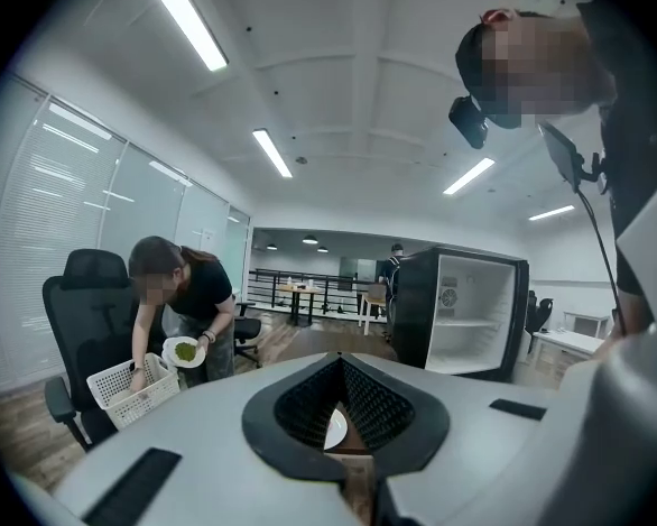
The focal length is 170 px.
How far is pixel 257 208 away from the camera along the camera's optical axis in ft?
13.564

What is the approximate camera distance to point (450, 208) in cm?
369.5

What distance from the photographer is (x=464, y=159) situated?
255.0cm

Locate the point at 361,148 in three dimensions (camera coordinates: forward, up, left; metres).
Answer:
(3.118, 2.382, -0.659)

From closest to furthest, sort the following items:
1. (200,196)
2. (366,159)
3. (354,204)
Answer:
(200,196), (366,159), (354,204)

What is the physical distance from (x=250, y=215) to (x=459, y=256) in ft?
14.422

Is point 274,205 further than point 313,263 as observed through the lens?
No

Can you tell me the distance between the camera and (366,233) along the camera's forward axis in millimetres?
3880

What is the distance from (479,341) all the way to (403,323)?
39.5 cm

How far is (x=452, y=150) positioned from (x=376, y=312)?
393.4 centimetres

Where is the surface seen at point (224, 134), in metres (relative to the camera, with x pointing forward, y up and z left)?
(2.508, 2.435, 1.959)

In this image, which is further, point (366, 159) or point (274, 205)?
point (274, 205)

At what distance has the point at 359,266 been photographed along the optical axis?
539.0 cm

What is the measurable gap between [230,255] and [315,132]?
3.038 meters

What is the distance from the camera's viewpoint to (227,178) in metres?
2.943

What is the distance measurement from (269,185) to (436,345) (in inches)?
183.94

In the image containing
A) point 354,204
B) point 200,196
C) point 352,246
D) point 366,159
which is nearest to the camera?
point 200,196

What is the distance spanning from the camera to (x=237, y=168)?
124.44 inches

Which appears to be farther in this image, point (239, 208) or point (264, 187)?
point (264, 187)

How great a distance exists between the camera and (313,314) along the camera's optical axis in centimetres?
411.5

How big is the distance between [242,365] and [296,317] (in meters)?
1.642

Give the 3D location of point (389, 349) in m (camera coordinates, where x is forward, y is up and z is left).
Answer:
(0.810, -0.464, -0.326)

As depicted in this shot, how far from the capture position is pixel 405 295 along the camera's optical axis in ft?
2.352
